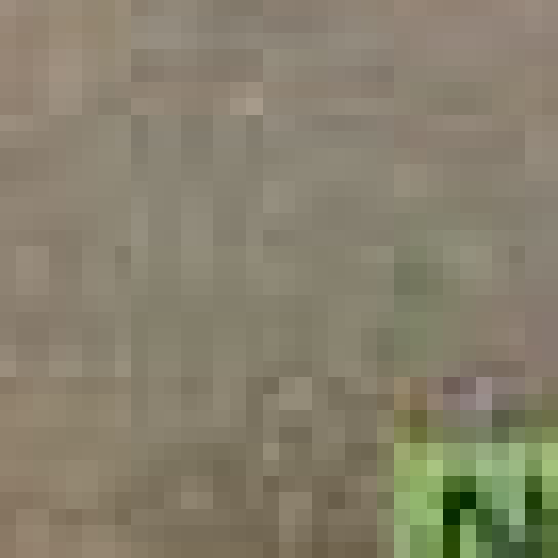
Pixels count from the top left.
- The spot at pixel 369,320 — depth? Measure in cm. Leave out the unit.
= 32.6
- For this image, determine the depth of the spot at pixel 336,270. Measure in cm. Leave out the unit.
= 33.3
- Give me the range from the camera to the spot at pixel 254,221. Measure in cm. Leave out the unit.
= 34.3
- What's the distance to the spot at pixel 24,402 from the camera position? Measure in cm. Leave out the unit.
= 32.5
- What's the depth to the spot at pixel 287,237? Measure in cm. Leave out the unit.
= 33.9
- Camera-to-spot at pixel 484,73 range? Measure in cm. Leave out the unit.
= 35.8
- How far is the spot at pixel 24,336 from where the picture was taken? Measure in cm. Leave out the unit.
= 33.3
